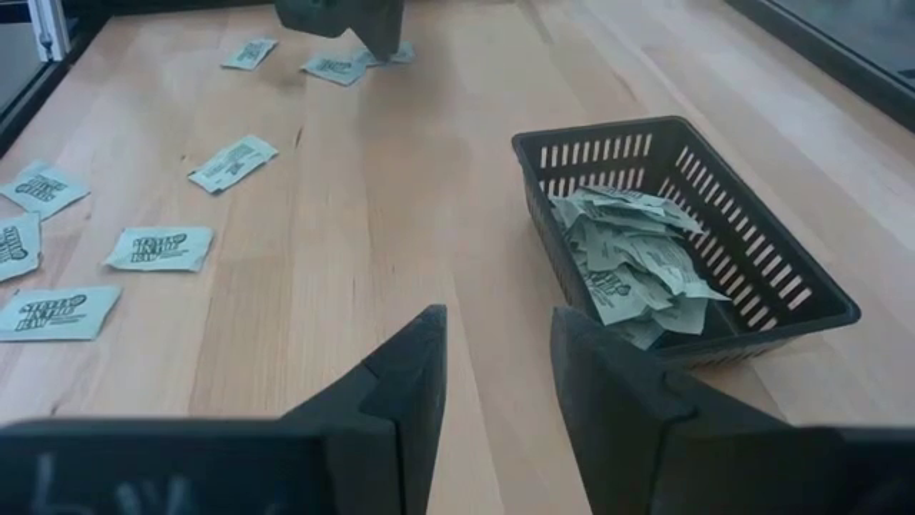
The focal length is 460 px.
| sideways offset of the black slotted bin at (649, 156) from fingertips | 4.5 in right |
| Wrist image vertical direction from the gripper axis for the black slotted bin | Up |
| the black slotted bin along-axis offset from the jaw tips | 8.2 in |
